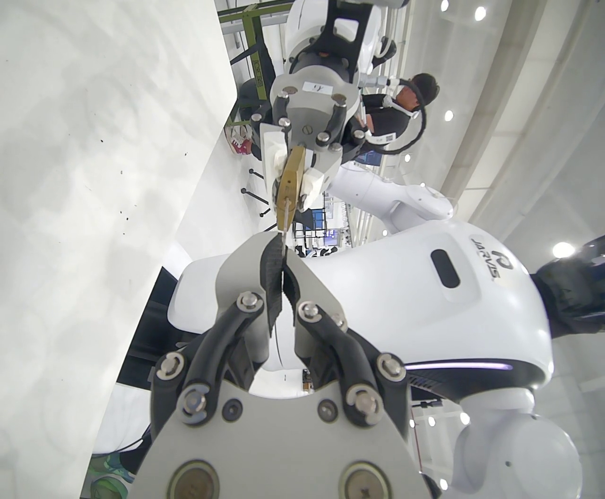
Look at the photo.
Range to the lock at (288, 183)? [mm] 136
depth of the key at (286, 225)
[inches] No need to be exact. 6
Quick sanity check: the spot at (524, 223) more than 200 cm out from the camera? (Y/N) Y.
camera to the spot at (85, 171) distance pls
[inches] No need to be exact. 8
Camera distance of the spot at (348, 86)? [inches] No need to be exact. 7
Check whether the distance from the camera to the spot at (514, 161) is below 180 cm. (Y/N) N.
